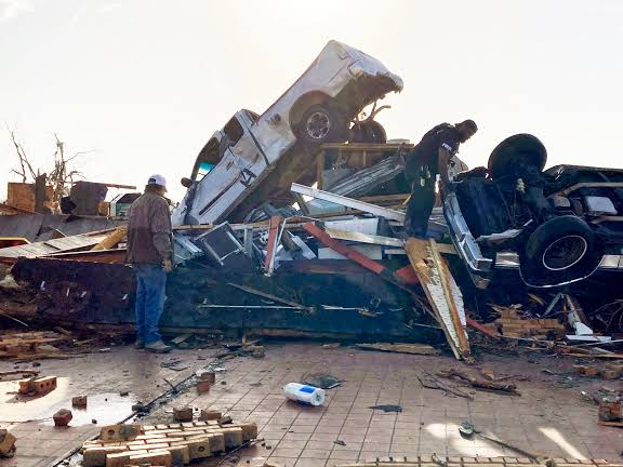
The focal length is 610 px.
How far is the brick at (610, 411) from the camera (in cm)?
501.6
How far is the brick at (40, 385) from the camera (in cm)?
541.4
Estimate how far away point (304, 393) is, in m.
5.22
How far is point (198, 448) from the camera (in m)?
3.91
